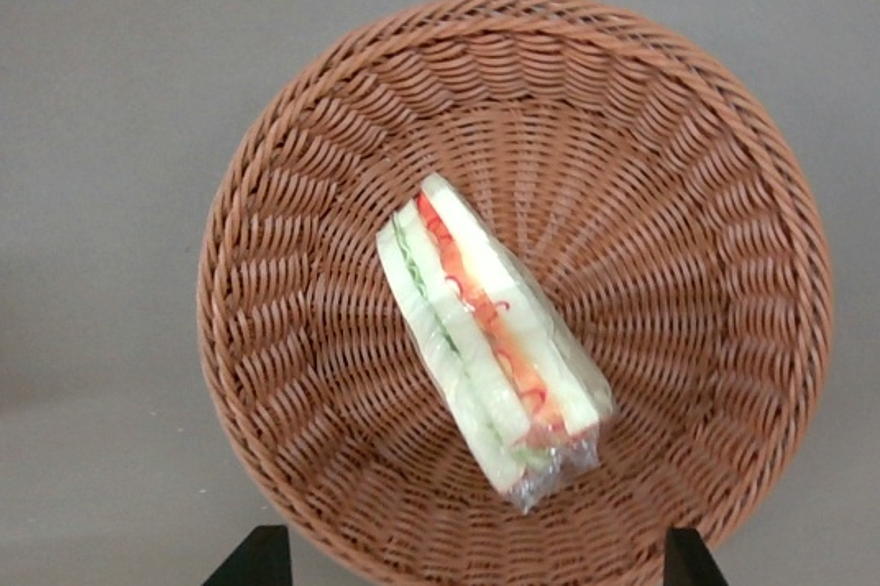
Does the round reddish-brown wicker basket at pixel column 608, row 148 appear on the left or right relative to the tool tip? Right.
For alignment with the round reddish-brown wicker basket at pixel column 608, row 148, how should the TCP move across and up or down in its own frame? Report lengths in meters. 0.05 meters to the right and 0.12 meters up.
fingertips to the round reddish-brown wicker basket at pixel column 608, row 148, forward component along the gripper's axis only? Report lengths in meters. 0.17 meters.
